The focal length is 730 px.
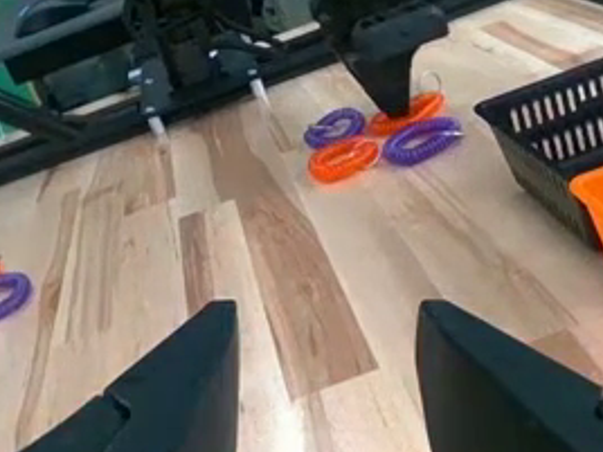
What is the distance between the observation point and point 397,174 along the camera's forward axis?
1.619 feet

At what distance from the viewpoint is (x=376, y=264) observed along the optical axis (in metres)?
0.41

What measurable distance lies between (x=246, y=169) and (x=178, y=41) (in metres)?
0.20

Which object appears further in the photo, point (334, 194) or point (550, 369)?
point (334, 194)

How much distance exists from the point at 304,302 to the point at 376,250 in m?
0.05

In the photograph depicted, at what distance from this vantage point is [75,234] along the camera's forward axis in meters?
0.56

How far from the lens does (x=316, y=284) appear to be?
1.356 ft

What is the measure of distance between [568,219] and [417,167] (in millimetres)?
141

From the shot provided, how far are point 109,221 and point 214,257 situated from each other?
0.14 metres

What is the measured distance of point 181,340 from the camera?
9.0 cm

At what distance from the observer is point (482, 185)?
44.8cm

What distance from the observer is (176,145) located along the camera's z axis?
2.193 ft

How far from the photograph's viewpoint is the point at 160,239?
51.7 centimetres

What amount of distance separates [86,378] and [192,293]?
0.08 meters

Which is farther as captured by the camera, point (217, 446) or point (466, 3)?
point (466, 3)

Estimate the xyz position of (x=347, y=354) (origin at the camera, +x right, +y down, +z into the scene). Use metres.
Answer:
(0.022, 0.061, 0.354)

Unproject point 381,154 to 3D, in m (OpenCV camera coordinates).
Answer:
(0.057, -0.052, 0.528)

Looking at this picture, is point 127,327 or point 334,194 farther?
point 334,194

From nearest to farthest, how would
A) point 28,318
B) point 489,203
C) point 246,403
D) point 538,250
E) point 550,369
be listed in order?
1. point 550,369
2. point 246,403
3. point 538,250
4. point 489,203
5. point 28,318

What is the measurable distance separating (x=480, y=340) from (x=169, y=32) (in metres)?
0.66

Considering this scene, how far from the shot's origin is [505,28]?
673mm

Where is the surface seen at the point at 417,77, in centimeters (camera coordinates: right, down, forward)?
(9.9, -12.8, 63.3)

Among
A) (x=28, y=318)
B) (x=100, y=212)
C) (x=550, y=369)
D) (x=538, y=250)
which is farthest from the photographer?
(x=100, y=212)
